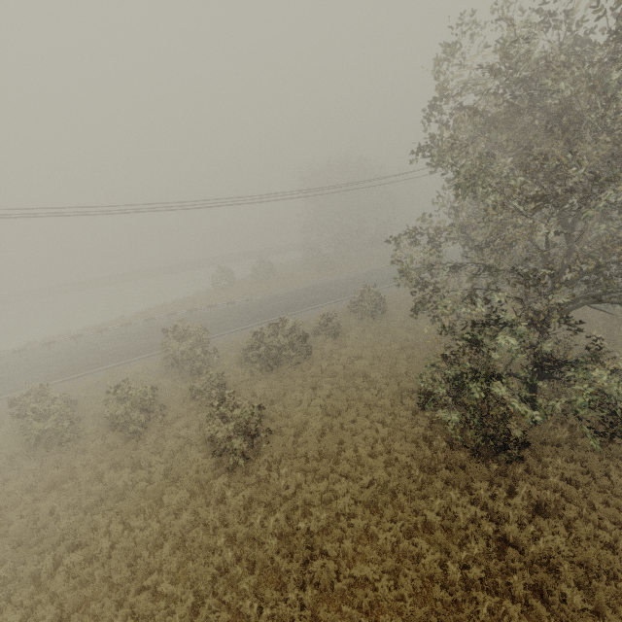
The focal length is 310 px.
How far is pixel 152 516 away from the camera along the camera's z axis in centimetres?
1170

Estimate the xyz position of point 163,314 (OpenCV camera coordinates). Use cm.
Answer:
(-1464, 34, 3092)

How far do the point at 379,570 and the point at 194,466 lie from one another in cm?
823

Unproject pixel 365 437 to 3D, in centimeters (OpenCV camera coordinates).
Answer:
(253, 584, 1433)

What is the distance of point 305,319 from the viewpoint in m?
28.0

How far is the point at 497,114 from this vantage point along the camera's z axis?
9.06 meters

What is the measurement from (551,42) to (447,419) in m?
12.1

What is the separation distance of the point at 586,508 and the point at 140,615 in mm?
14070

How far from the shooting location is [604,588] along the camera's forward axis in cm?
816

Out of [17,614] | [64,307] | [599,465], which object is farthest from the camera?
[64,307]

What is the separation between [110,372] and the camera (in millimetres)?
21547

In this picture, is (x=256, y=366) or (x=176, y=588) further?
(x=256, y=366)

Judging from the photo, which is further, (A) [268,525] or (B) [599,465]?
(B) [599,465]

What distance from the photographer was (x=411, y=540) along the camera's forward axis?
31.8ft

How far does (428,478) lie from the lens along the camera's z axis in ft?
39.0

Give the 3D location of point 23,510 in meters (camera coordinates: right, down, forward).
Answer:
(-11.20, 7.79, 12.12)

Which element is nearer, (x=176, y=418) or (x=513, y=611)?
(x=513, y=611)

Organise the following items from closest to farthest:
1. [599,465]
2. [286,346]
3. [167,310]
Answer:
1. [599,465]
2. [286,346]
3. [167,310]

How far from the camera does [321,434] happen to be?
583 inches

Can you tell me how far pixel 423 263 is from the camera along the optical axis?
48.9 feet

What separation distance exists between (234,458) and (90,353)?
19.9 meters
